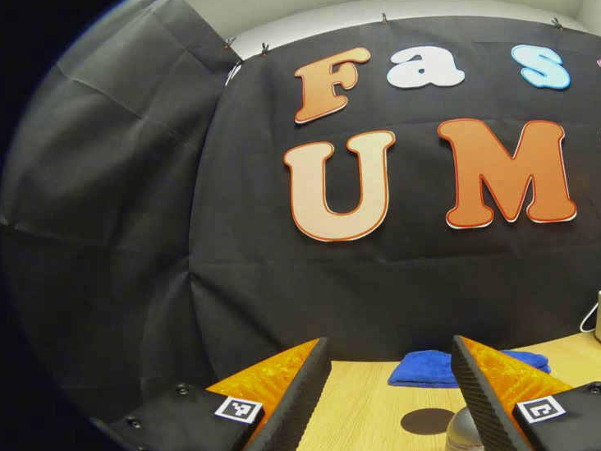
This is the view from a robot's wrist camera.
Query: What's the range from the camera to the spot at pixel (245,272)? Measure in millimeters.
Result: 619 millimetres, roughly.
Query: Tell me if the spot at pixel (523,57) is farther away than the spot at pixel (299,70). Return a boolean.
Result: False
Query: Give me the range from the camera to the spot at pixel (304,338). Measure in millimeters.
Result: 566 millimetres from the camera.
